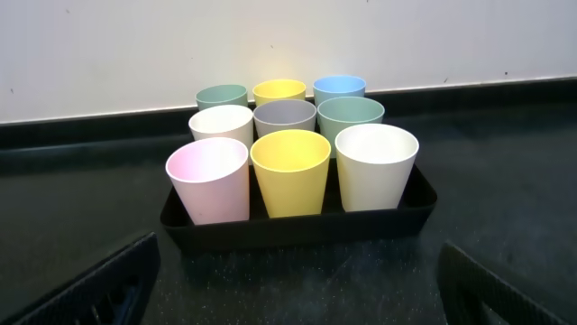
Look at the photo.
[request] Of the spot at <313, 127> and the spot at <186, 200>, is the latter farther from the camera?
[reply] no
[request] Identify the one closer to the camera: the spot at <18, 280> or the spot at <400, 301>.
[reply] the spot at <400, 301>
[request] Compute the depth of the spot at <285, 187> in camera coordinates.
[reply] approx. 24.9cm
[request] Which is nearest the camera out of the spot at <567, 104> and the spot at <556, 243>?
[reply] the spot at <556, 243>
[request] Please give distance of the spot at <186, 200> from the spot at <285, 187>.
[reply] approx. 8.9cm
